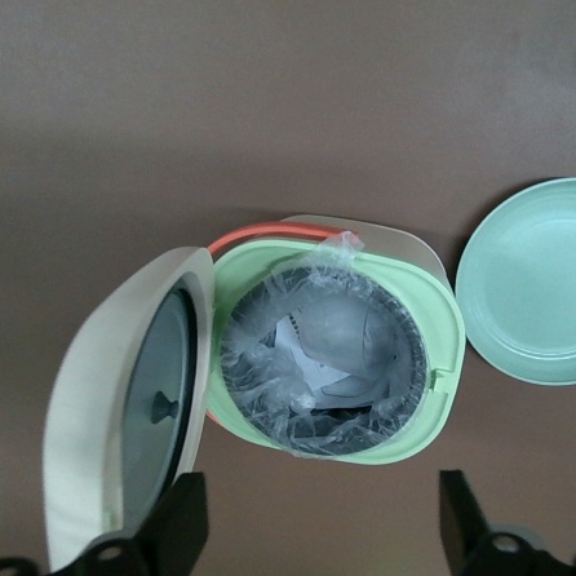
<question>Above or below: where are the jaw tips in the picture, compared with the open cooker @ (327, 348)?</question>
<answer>below</answer>
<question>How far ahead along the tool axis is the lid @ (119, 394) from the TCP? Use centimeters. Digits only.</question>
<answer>3.7</answer>
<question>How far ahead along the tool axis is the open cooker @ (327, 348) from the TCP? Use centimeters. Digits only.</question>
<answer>18.1</answer>
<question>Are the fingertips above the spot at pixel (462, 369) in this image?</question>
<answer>no</answer>
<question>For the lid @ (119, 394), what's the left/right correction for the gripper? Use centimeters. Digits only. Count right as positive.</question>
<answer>-8.2</answer>
